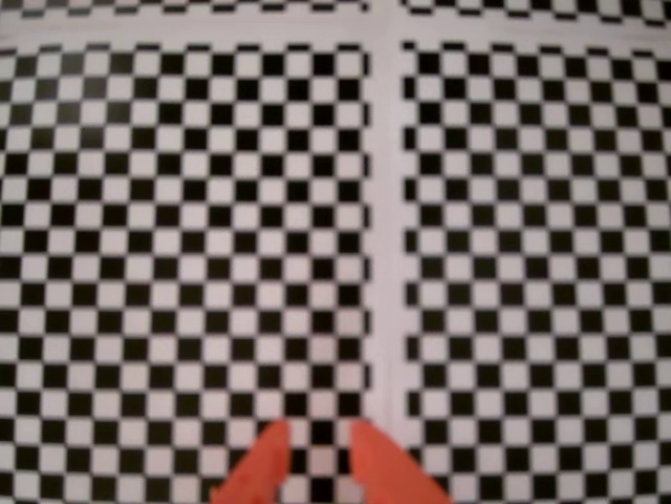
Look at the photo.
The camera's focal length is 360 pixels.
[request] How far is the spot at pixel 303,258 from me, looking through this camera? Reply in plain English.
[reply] Seen from the camera, the spot at pixel 303,258 lies at a depth of 91mm.
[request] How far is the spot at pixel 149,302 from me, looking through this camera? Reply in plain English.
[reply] Seen from the camera, the spot at pixel 149,302 lies at a depth of 90mm.
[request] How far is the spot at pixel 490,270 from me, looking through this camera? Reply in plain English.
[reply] Seen from the camera, the spot at pixel 490,270 lies at a depth of 91mm.
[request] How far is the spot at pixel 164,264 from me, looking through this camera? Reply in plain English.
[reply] Seen from the camera, the spot at pixel 164,264 lies at a depth of 90mm.
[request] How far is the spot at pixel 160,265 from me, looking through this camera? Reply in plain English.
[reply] Seen from the camera, the spot at pixel 160,265 lies at a depth of 90mm.
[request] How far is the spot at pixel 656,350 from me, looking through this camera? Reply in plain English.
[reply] Seen from the camera, the spot at pixel 656,350 lies at a depth of 90mm.
